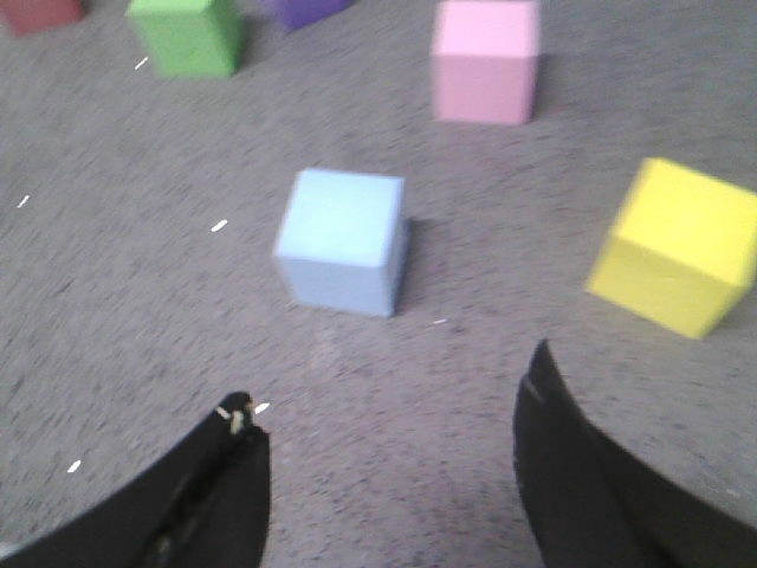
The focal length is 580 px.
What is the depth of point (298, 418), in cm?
31.8
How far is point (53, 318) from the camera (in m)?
0.36
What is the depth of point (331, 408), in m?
0.32
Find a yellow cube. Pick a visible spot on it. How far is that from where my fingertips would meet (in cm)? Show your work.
Where the fingertips would meet: at (389, 430), depth ≈ 11.7 cm
Yellow cube: at (680, 247), depth ≈ 28.8 cm
Forward = object depth - fingertip depth = 28.8 - 11.7 = 17.1 cm
Right of the fingertips ≈ 14.7 cm
Down from the fingertips ≈ -4.3 cm
Distance = √(forward² + right² + down²) = √(17.1² + 14.7² + (-4.3)²) = 23.0 cm
